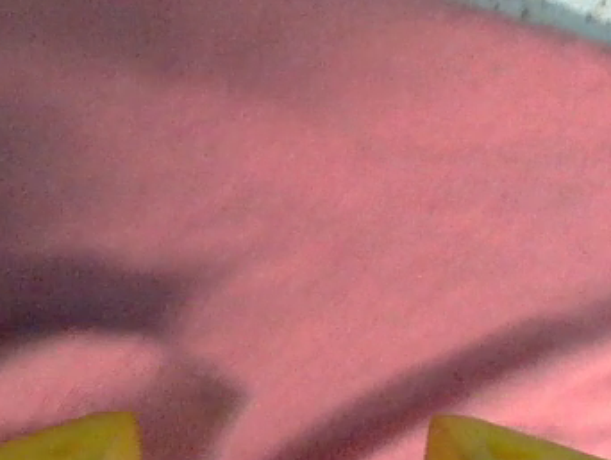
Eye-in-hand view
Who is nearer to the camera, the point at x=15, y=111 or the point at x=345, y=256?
The point at x=15, y=111, it seems.
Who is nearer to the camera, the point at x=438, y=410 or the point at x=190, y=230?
The point at x=190, y=230, it seems.
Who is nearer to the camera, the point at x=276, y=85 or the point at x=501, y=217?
The point at x=276, y=85, it seems.
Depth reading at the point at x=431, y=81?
I'd estimate 15 centimetres.
